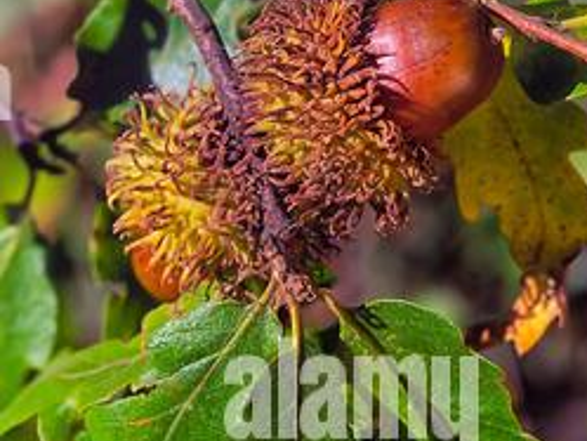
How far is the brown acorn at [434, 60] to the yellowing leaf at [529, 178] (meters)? 0.074 meters
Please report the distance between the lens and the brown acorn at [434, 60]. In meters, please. 0.456 meters
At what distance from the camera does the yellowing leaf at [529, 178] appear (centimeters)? 52.8 centimeters
